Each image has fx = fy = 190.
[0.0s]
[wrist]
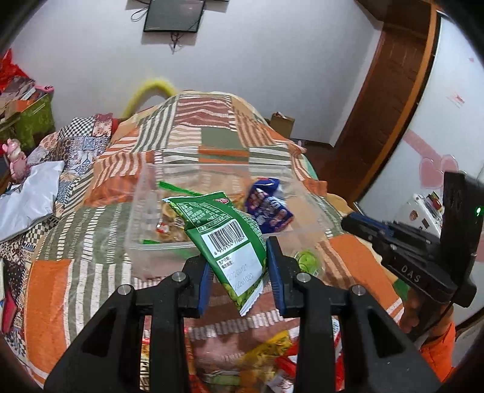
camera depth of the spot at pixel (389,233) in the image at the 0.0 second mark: 0.140 m.
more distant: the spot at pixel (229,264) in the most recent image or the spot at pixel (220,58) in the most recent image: The spot at pixel (220,58) in the most recent image.
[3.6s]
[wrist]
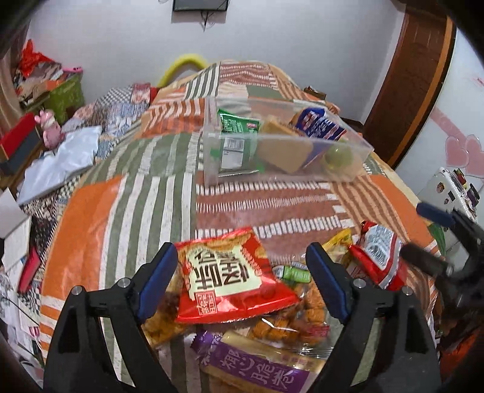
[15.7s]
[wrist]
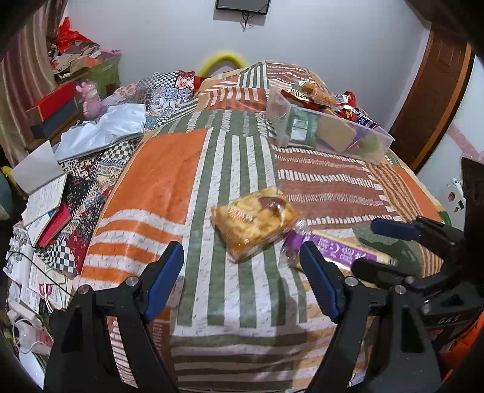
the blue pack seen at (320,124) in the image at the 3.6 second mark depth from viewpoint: 0.247 m.
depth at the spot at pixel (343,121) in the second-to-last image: 1.971 m.
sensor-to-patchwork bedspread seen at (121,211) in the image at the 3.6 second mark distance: 0.187 m.
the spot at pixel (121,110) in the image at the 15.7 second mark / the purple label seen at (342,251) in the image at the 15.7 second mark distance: 0.915 m.
